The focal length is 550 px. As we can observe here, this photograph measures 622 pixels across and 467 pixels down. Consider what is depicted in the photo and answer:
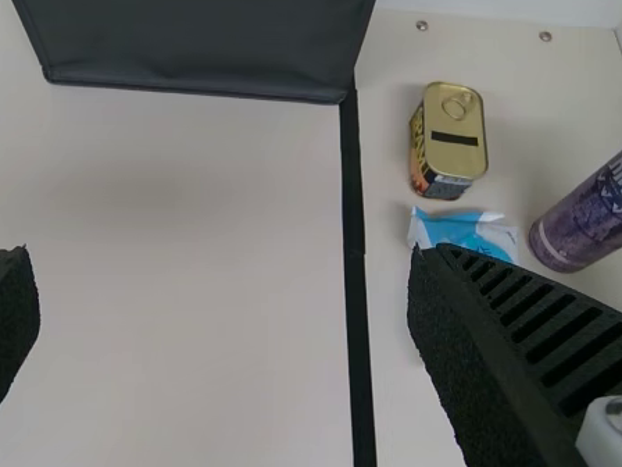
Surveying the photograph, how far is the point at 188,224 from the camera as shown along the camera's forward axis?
0.47 m

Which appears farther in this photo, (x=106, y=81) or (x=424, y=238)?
(x=106, y=81)

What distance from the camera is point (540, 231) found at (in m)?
0.49

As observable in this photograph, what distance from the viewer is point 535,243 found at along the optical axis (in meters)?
0.50

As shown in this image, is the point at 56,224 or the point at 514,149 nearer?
the point at 56,224

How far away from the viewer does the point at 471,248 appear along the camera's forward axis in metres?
0.45

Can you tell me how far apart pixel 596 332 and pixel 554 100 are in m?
0.57

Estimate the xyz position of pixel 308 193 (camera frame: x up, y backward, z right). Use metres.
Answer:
(0.036, -0.495, -0.003)

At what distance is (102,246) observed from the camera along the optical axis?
0.45m

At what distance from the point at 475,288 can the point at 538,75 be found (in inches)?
22.47

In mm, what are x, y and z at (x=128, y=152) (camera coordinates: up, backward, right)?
(74, -485, -167)

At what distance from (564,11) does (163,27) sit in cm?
44.4

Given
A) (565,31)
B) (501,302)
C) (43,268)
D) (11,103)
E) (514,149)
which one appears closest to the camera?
(501,302)

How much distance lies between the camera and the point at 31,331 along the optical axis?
0.10 meters

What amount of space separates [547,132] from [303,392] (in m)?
0.36

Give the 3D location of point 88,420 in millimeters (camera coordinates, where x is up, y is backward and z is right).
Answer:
(-138, -390, -164)

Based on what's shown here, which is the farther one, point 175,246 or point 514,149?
point 514,149

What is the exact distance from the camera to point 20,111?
485mm

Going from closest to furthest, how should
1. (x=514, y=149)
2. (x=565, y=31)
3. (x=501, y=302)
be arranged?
(x=501, y=302) < (x=514, y=149) < (x=565, y=31)

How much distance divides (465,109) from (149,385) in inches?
14.27

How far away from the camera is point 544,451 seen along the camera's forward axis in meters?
0.07

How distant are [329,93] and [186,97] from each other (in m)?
0.14

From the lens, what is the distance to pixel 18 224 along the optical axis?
441 mm
